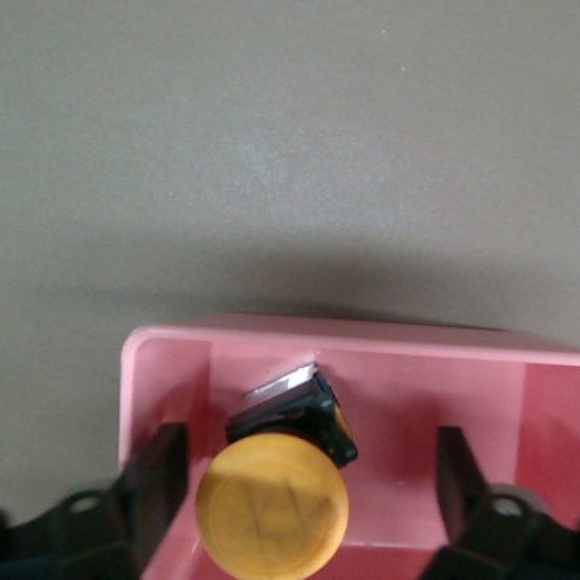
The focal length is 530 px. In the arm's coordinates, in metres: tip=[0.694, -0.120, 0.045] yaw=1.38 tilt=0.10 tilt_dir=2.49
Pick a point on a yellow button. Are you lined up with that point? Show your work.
Yellow button: at (273, 511)
Where the gripper would land: (316, 447)
Offset right in the image ≈ -0.011 m
Offset up in the image ≈ -0.003 m
Image right, in the arm's axes = (cos(yaw), sin(yaw)) = (cos(1.38), sin(1.38)) = (0.190, 0.982)
Image up, in the arm's axes = (-sin(yaw), cos(yaw)) = (-0.982, 0.190)
Move = offset right × image right + offset up × image up = -0.011 × (0.190, 0.982) + (-0.003) × (-0.982, 0.190) = (0.001, -0.011) m
Target = tip + move = (0.694, -0.120) + (0.001, -0.011) = (0.695, -0.131) m
Distance to move = √(0.001² + (-0.011)²) = 0.011 m
Lined up (within 0.02 m)? 0.011 < 0.02, so yes
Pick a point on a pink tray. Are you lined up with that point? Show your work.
Pink tray: at (579, 404)
Where the gripper would land: (316, 447)
Offset right in the image ≈ 0.089 m
Offset up in the image ≈ 0.007 m
Image right, in the arm's axes = (cos(yaw), sin(yaw)) = (cos(1.38), sin(1.38)) = (0.190, 0.982)
Image up, in the arm's axes = (-sin(yaw), cos(yaw)) = (-0.982, 0.190)
Move = offset right × image right + offset up × image up = 0.089 × (0.190, 0.982) + 0.007 × (-0.982, 0.190) = (0.010, 0.089) m
Target = tip + move = (0.694, -0.120) + (0.010, 0.089) = (0.704, -0.031) m
Distance to move = √(0.010² + 0.089²) = 0.090 m
Lined up (within 0.02 m)? 0.090 ≥ 0.02, so no
